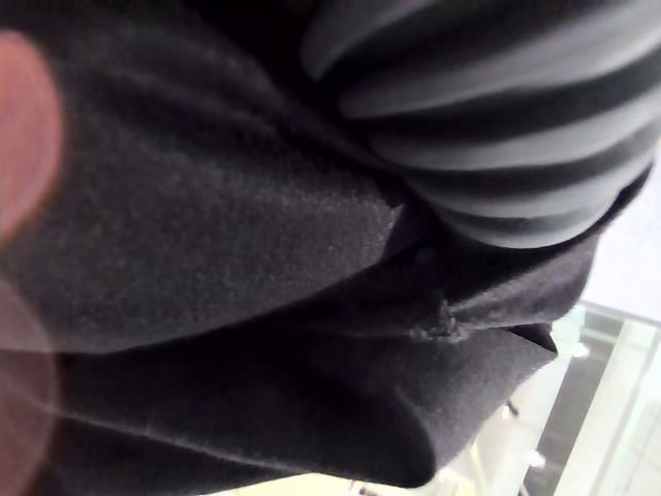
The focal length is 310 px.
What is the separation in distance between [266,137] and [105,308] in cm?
4.1

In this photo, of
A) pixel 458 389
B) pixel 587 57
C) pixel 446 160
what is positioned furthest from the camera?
pixel 458 389

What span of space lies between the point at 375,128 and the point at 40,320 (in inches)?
2.56

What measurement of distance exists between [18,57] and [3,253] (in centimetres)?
2.5

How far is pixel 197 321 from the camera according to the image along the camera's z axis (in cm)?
6.1

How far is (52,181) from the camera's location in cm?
4.6

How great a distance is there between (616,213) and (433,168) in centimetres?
5.3

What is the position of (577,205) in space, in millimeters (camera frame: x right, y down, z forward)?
(42, -9, 55)

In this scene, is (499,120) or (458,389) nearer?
(499,120)

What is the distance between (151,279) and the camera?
0.055 metres

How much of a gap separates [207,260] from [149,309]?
1.3 cm

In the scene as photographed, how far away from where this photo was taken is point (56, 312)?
0.048 metres

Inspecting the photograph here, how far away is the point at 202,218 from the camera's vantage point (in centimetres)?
5.8

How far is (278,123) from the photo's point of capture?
0.197 feet

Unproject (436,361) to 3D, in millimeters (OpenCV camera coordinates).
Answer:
(25, 27, 80)

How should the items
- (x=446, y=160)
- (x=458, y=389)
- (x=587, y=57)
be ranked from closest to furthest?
(x=587, y=57) < (x=446, y=160) < (x=458, y=389)

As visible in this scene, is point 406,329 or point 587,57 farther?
point 406,329

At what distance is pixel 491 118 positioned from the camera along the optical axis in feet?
0.165

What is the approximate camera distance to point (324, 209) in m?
0.065

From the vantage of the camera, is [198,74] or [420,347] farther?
[420,347]

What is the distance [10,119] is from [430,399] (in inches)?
3.58

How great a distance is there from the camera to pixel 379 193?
0.227 feet

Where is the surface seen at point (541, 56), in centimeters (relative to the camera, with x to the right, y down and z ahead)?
(2.7, -2.7, 4.1)
